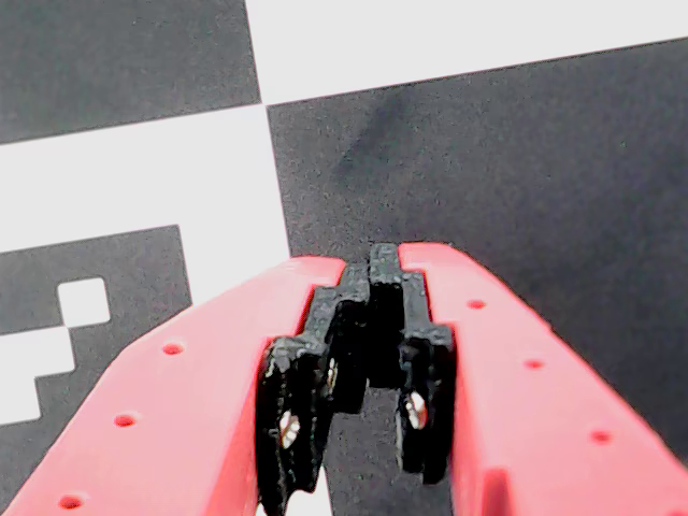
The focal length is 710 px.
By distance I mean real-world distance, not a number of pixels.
What distance is there between point x=119, y=253 and point x=506, y=217? Tell me briefly. -> About 0.050 metres.
For this image, determine the depth of point x=306, y=132. Answer in a sentence. -> It's roughly 0.089 metres from the lens.
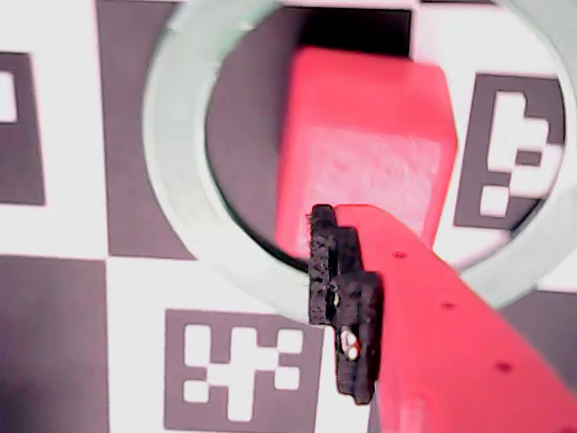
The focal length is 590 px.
What distance is there between point x=128, y=22 and point x=21, y=144? Tell me briefly. -> About 0.038 metres.
For this image, determine the depth of point x=125, y=41. Answer in a sentence. -> It's roughly 0.119 metres from the lens.
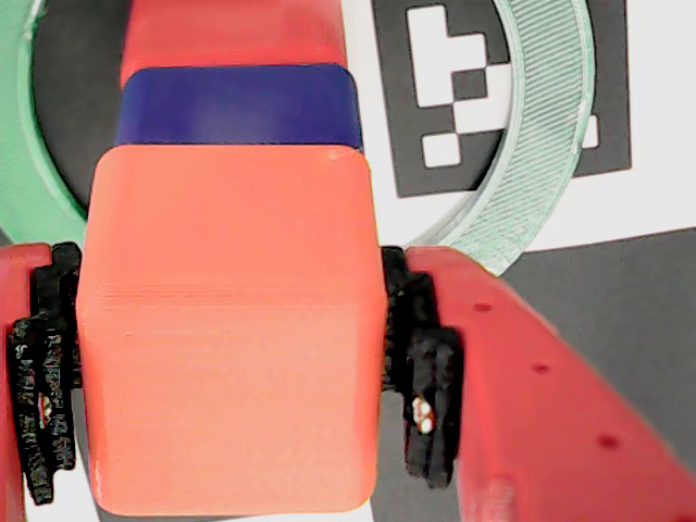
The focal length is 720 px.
What distance is there between point x=648, y=274 and point x=670, y=310? Tell me briefly. -> About 0.011 metres.
For this image, determine the depth of point x=670, y=310. Answer in a sentence. -> It's roughly 0.155 metres from the lens.
